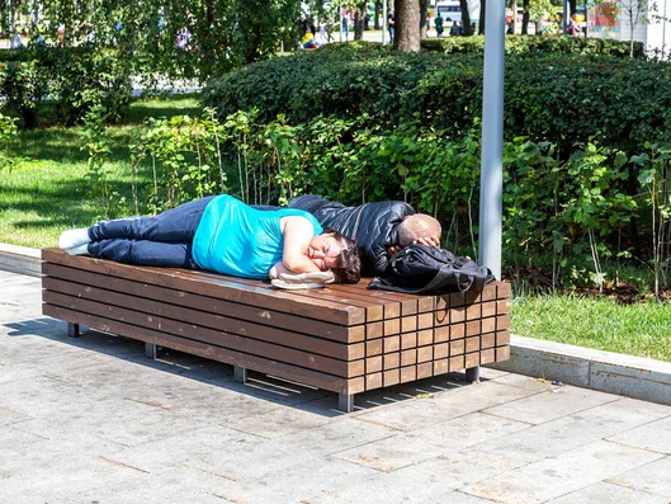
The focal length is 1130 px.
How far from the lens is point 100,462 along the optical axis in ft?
16.2

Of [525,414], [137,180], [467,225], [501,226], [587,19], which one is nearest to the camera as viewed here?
[525,414]

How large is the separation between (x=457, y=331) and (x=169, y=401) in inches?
61.3

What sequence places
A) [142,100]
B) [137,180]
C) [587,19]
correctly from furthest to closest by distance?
[587,19] → [142,100] → [137,180]

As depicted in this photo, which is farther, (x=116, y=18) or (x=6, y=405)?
(x=116, y=18)

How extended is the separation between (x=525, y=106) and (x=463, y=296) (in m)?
2.79

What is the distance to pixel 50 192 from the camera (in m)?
13.1

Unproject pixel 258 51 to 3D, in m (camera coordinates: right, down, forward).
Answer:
(-1.07, -2.76, 15.60)

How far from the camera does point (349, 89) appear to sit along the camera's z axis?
375 inches

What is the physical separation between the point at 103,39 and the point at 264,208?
449 inches

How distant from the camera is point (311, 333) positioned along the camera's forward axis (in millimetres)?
5640

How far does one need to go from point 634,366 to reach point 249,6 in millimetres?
10152

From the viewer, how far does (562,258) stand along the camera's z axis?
8016 mm

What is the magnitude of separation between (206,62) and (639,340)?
10.2 m

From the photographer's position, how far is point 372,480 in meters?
4.72

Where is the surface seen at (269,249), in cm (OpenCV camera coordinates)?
(-37, -1, 630)

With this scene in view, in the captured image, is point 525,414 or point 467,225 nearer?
point 525,414

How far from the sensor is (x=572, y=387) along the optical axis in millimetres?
6163

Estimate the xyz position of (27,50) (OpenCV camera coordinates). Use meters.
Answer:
(-5.25, -3.44, 19.27)

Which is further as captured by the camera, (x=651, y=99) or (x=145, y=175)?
(x=145, y=175)

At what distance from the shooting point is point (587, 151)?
7673 mm

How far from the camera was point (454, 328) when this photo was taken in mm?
5960

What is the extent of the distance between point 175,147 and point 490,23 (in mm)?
3460
